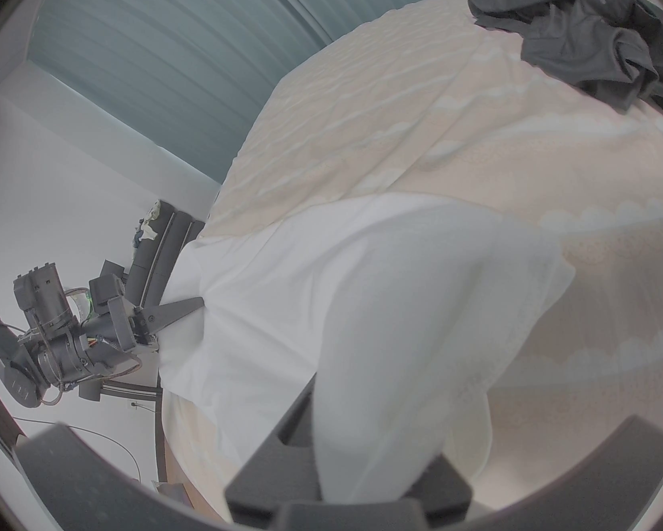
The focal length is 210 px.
(1) Is the surface at [382, 75] set back farther from the camera than the surface at [408, 157]? (Y/N)
Solution: Y
(2) So how far away from us is the surface at [152, 226] in this picture, in meters?
Solution: around 1.37 metres
(3) Measure how far the surface at [396, 84] and the surface at [346, 145] are from each other. In meters, please.
Solution: around 0.13 metres
(4) Could you check which is nearer to the camera, the surface at [417, 137] or the surface at [396, 84]?
Solution: the surface at [417, 137]
